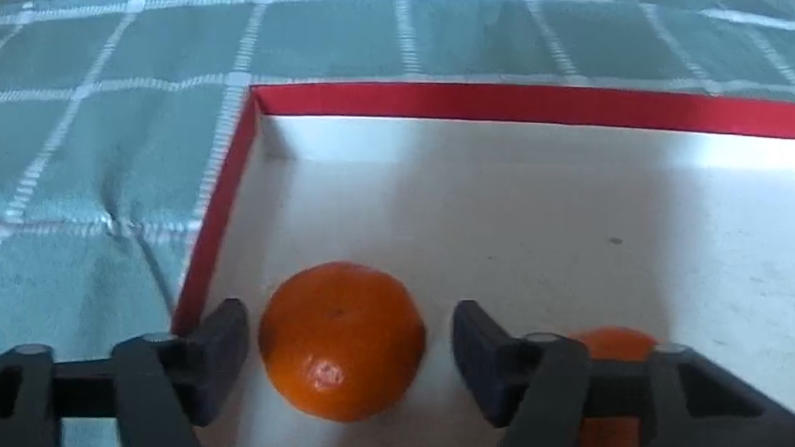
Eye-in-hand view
Q1. From this photo, how wide is the orange at [343, 341] in inches? Answer in JSON.
A1. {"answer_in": 1.6}

Q2. Which one is more distant from the lens: the shallow red-rimmed box at [538, 102] or the orange at [343, 341]? Answer in JSON.
A2. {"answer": "shallow red-rimmed box"}

Q3. How far do you reckon the orange at [343, 341] is from the shallow red-rimmed box at [538, 102] in inches? Answer in JSON.
A3. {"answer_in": 5.6}

